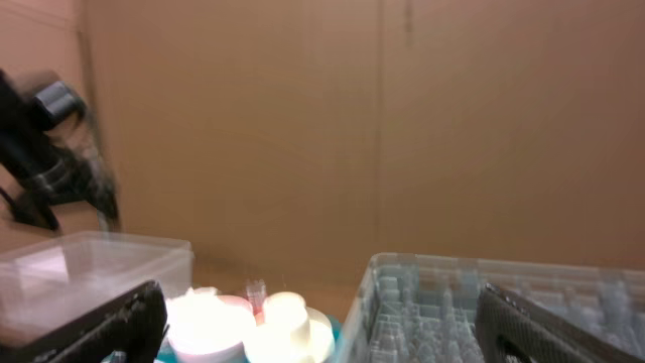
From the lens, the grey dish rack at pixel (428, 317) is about 53 cm away.
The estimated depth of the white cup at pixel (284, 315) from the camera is 42 cm.
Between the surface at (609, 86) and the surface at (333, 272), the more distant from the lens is the surface at (333, 272).
